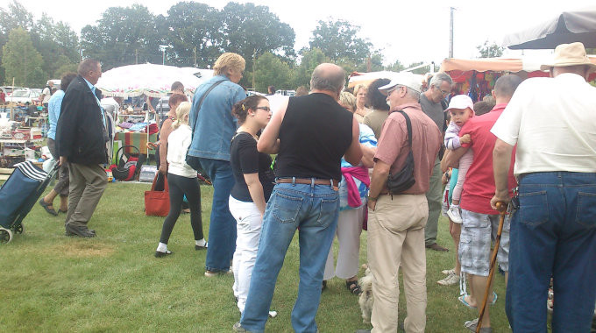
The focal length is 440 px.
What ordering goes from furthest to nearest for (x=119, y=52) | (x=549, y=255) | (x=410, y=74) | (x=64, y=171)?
(x=119, y=52) > (x=64, y=171) > (x=410, y=74) > (x=549, y=255)

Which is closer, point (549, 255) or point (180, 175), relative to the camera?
point (549, 255)

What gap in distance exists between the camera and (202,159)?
427cm

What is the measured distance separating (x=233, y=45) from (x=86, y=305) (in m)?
74.4

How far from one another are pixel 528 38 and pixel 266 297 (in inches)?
160

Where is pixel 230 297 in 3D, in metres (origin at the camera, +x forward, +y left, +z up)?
(4.07, 0.62, -1.20)

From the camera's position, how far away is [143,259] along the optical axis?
4.95 meters

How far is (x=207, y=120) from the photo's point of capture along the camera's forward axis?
430 centimetres

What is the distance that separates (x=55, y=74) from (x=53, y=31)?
2073 centimetres

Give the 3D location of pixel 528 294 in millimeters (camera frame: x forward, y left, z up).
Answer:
(2734, -1416, -785)

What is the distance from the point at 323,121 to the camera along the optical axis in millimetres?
2896

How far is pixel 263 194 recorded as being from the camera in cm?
336

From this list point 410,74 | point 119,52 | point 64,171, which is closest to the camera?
point 410,74

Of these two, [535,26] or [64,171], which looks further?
[64,171]

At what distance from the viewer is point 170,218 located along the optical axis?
16.3ft

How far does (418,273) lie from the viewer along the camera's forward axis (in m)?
3.30

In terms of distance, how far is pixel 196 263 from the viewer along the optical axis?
4902 millimetres

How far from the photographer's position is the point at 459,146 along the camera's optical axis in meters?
3.71

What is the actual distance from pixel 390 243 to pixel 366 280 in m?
0.60

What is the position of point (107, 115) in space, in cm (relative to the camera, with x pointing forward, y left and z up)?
(703, 302, 81)

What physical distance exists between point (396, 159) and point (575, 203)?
1.11 m

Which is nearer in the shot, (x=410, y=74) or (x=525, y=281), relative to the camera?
(x=525, y=281)

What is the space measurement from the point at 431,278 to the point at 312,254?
224cm
